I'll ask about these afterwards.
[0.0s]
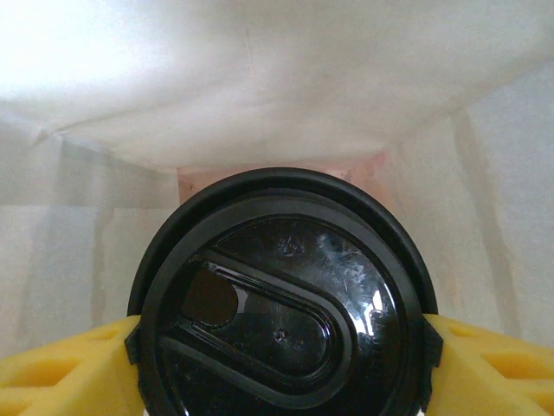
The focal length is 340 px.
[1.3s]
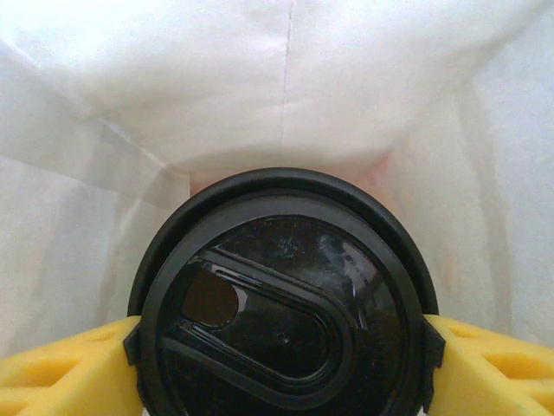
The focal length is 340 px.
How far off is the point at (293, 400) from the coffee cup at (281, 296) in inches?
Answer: 1.0 inches
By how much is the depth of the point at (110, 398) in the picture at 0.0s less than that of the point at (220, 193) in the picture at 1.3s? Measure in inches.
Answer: 1.0 inches
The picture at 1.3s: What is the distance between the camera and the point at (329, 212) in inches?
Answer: 3.3 inches
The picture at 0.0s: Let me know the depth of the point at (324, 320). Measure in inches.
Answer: 3.4 inches
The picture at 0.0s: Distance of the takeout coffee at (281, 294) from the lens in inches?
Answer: 3.4 inches
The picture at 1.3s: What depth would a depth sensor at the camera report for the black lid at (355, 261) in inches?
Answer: 3.4 inches
